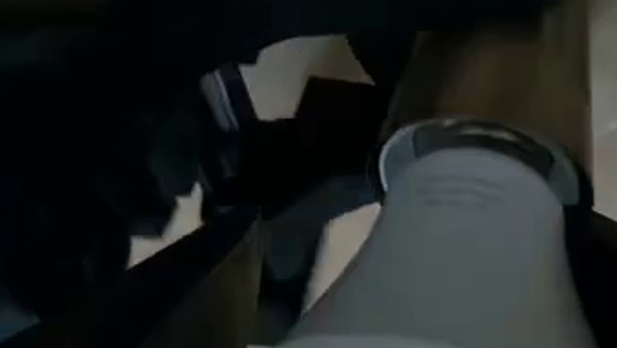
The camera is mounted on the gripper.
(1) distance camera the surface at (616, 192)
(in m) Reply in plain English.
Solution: Its depth is about 0.213 m.
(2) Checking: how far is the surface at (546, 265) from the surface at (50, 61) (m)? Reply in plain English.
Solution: It's about 0.107 m.
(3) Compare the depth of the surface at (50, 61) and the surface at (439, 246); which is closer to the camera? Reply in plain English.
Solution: Looks like the surface at (439, 246).
